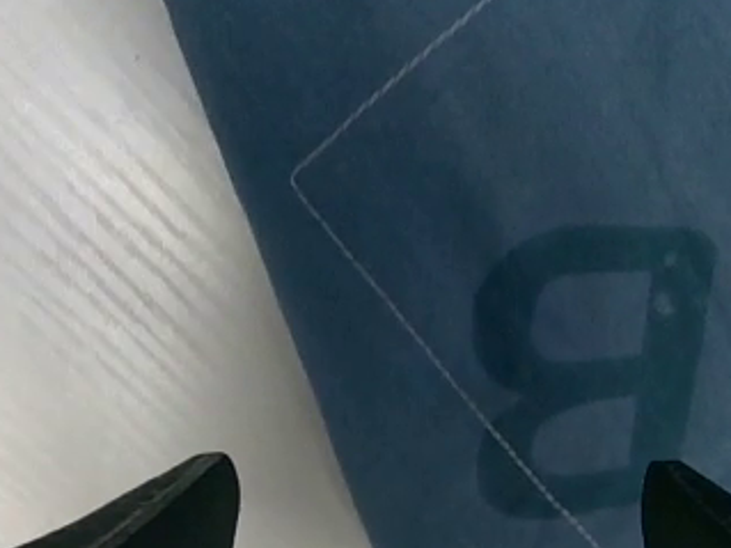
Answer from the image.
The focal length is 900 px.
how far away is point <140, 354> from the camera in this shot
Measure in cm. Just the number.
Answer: 16.7
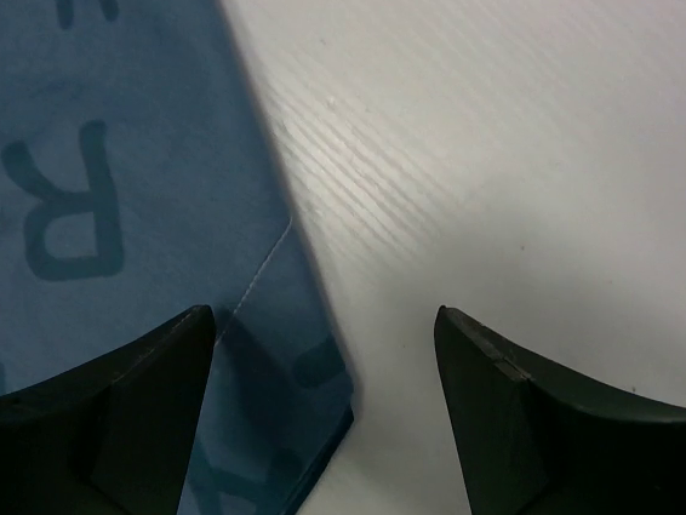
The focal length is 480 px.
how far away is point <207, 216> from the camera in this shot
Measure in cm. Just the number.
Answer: 16.6
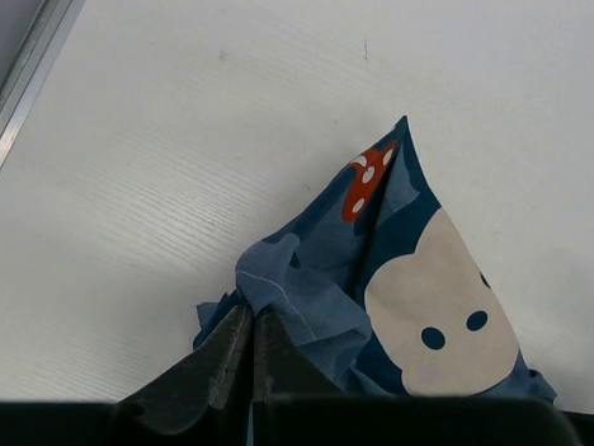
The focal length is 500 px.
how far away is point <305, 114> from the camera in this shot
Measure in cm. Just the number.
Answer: 36.5
